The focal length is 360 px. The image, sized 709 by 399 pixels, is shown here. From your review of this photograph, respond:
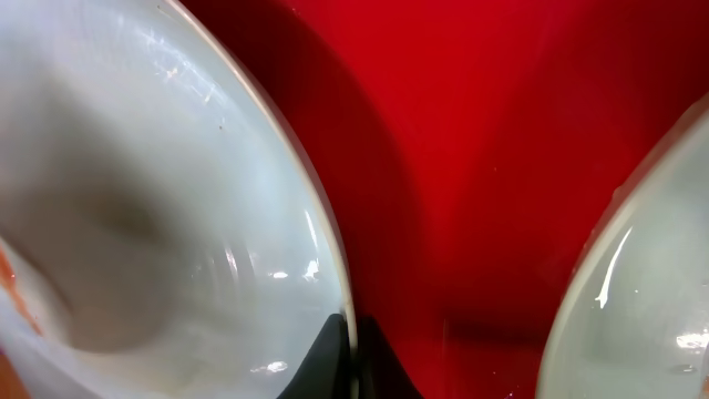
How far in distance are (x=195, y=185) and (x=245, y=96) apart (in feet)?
0.10

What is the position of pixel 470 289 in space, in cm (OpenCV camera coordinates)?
(2.9, 2.3, 8.8)

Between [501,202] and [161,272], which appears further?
[161,272]

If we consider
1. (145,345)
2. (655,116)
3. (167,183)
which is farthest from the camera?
(145,345)

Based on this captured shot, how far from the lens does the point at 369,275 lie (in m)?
0.09

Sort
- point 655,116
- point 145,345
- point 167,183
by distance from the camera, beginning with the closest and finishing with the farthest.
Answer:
1. point 655,116
2. point 167,183
3. point 145,345

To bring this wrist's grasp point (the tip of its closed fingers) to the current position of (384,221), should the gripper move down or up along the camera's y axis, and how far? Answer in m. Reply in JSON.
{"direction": "up", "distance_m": 0.029}

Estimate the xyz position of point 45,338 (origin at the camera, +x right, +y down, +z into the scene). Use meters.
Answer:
(-0.121, 0.055, 0.141)

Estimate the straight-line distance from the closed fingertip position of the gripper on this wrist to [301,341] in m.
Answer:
0.02

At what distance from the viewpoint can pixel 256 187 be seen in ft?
0.31

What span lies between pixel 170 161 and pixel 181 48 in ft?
0.10

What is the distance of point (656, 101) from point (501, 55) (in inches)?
1.17

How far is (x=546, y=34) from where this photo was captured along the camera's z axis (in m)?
0.07

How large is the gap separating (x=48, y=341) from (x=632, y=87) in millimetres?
203

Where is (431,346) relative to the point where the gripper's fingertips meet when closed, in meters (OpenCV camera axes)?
(0.022, 0.005, 0.002)

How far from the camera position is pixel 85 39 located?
0.09 m

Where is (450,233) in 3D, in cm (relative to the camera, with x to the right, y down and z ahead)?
(2.4, 0.8, 8.7)

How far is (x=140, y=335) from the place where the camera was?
0.411 ft

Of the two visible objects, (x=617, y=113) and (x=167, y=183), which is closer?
(x=617, y=113)

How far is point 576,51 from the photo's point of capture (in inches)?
2.65

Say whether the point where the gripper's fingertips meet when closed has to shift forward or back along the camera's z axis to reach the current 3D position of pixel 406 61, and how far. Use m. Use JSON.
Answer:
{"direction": "back", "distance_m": 0.019}

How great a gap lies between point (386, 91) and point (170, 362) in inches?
4.61

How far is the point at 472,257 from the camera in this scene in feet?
0.29

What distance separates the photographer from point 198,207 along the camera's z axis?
101mm

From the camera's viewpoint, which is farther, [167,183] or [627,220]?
[167,183]

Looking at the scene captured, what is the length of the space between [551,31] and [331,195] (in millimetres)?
57

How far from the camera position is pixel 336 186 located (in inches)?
3.46
